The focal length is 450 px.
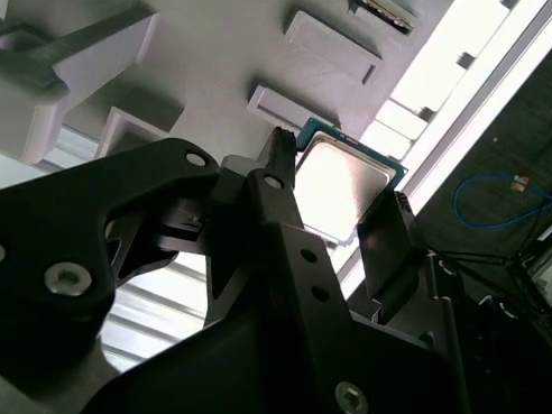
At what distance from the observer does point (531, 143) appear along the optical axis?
3.855 ft

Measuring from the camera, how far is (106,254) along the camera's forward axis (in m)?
0.075

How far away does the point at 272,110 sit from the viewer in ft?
0.897

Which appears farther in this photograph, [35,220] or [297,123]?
[297,123]

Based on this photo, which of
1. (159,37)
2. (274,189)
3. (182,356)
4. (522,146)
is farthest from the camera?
(522,146)

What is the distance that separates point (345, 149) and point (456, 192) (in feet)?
4.086

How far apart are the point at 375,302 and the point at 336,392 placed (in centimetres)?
7.2

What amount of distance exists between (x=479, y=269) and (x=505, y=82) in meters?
1.165

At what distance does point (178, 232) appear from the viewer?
0.110 meters

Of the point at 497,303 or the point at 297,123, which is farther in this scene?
the point at 297,123

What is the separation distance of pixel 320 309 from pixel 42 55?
0.137 metres

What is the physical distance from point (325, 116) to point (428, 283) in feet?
0.614

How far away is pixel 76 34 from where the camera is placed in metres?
0.189

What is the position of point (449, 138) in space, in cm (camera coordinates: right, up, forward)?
(11.7, 4.6, 29.3)

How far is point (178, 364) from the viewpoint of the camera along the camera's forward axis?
0.066m

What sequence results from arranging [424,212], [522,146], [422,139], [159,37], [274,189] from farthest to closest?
1. [424,212]
2. [522,146]
3. [422,139]
4. [159,37]
5. [274,189]

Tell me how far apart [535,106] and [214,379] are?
50.97 inches

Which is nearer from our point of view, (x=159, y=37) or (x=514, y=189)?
(x=159, y=37)

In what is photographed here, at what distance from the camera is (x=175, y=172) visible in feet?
0.334

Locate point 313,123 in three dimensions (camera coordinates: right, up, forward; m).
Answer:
(0.012, 0.025, 0.136)

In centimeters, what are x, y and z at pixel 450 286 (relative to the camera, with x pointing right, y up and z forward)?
(4.4, -2.0, 10.8)

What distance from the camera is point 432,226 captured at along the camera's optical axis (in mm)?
1338

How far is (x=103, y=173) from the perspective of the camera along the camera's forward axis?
9.2 cm
